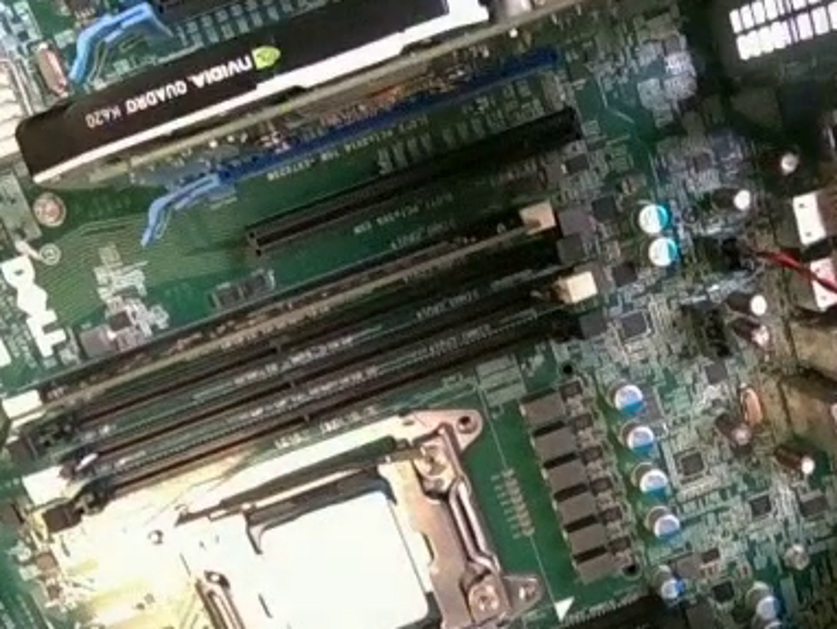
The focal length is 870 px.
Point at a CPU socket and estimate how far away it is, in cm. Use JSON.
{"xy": [340, 557], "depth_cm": 24.3}
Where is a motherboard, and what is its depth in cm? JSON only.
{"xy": [244, 268], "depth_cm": 22.9}
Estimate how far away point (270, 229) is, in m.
0.217
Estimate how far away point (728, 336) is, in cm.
23.4
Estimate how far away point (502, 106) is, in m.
0.224
